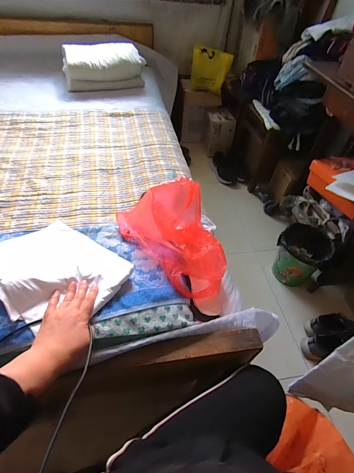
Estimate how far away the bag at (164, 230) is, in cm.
62.5
